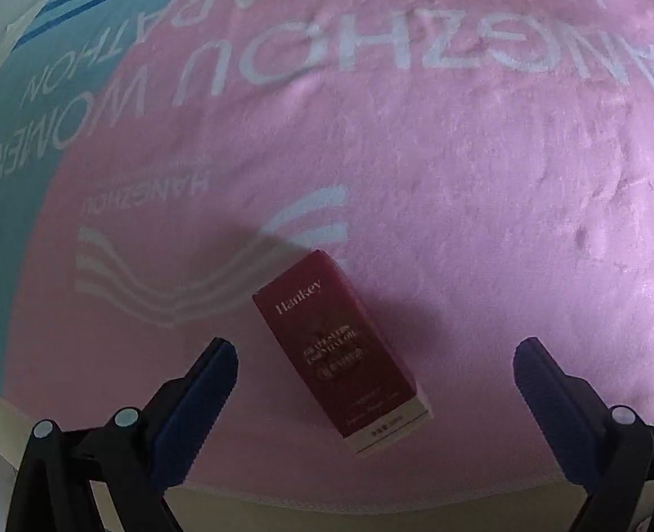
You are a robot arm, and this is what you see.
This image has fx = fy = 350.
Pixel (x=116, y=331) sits 15.4 cm from the camera.
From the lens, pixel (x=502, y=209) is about 12.7 cm away.
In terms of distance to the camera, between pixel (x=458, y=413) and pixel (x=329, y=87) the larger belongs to pixel (x=329, y=87).
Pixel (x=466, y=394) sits 12.1 cm from the camera.
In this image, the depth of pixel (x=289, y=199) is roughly 14.4 cm.
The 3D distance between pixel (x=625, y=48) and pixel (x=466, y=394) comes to 22.6 cm.
